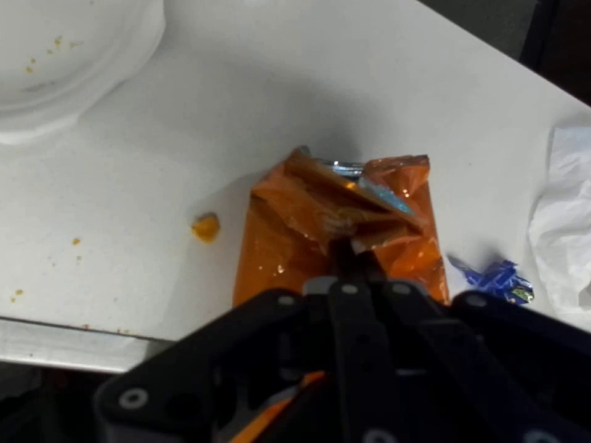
Query: Give an estimate of the distance between the surface at (97, 269) and the surface at (28, 262).
Result: 0.027m.
Query: How far away does the surface at (191, 22) sit from the point where this was shot?
Result: 0.192m.
Query: Find out if the surface at (28, 262) is farther than 0.3m from the camera
True or false?
Result: False.
Query: Find the depth of the surface at (97, 269).
Result: 0.188m.
Query: Less than 0.09m between the lens and the surface at (188, 190)? True or false?
Result: False.
